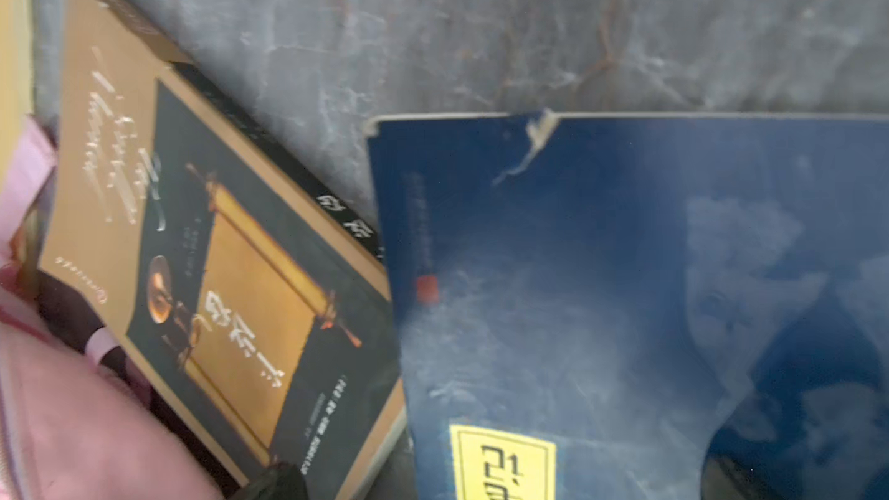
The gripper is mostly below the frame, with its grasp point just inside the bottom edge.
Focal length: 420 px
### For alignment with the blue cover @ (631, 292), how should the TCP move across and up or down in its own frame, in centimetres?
2.8 cm right and 3.9 cm up

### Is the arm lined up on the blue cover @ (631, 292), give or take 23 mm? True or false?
false

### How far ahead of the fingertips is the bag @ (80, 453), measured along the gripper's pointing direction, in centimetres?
7.5 cm

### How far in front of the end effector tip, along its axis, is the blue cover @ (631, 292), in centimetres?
1.2 cm

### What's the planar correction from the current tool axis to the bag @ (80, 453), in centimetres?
19.9 cm left and 8.6 cm down

